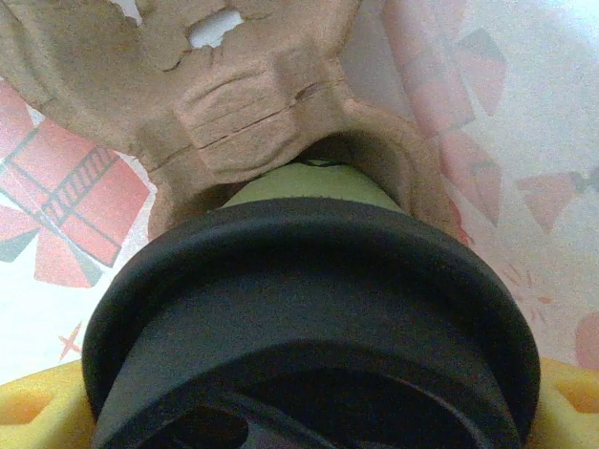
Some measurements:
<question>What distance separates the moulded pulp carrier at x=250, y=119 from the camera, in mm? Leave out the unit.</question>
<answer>118</answer>
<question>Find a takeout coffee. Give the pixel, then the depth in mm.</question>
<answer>x=307, y=310, 52 mm</answer>
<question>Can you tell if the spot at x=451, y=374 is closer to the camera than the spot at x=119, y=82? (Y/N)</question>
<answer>Y</answer>
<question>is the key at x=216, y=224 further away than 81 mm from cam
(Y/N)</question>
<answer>key not visible</answer>
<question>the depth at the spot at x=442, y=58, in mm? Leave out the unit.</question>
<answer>145</answer>
